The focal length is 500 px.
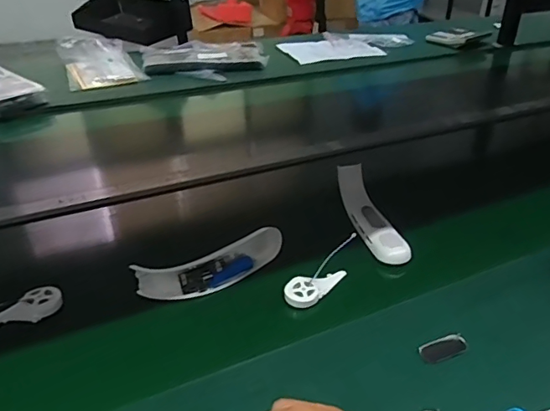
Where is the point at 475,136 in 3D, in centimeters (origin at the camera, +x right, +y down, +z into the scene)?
(71.2, -24.6, 170.0)

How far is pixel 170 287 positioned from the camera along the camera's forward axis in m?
0.634

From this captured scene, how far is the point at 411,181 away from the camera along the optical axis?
73.67 inches

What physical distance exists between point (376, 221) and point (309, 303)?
0.201 m

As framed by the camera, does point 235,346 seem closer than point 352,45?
Yes

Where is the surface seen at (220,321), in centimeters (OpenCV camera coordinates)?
(-7.9, 17.5, 76.1)

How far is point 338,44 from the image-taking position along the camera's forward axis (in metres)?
1.539

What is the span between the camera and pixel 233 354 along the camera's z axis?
752 millimetres

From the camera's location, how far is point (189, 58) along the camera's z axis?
1374 millimetres

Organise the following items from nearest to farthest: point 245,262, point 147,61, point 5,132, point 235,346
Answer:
point 245,262
point 235,346
point 5,132
point 147,61

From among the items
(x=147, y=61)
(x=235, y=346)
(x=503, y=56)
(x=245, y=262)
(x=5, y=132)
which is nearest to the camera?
(x=245, y=262)

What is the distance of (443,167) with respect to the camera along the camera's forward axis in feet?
5.922

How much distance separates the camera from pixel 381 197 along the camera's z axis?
6.388ft

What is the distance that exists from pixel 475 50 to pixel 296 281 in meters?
1.266

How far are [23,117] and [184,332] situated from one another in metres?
0.650

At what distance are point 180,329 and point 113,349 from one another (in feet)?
0.311

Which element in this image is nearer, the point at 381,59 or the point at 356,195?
the point at 356,195

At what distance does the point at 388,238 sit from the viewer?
70.4cm

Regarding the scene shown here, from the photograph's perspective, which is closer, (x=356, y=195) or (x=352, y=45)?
(x=356, y=195)

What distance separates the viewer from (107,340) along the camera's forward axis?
0.737 metres

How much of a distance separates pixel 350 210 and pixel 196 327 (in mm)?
295

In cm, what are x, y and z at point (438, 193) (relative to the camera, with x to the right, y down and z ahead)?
(63.0, -4.5, 186.0)

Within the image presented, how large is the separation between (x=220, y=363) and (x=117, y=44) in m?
1.026
